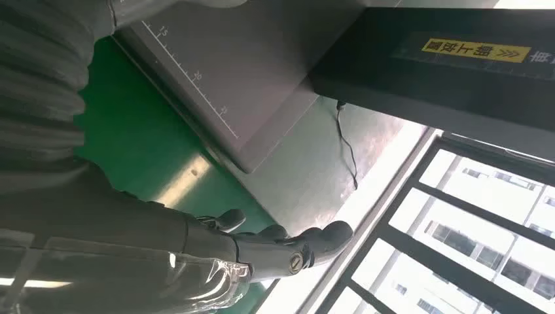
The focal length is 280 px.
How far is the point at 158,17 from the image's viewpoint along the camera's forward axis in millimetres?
186

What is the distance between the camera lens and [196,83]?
22.7 cm

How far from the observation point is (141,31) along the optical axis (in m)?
0.184
